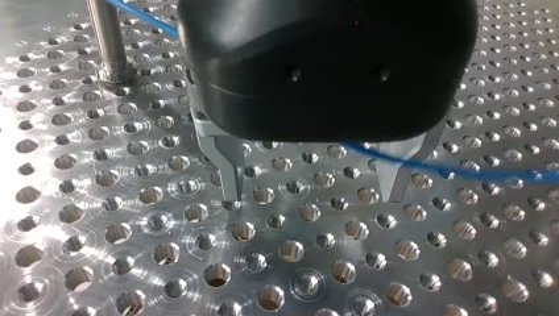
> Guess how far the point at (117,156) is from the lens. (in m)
0.172 m
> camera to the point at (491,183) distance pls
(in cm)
18.4 cm
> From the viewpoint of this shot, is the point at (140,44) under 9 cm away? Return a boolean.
false
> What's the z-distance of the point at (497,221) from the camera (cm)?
16.9 cm
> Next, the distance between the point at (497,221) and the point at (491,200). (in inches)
0.5 in
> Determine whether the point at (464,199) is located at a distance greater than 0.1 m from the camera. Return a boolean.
true
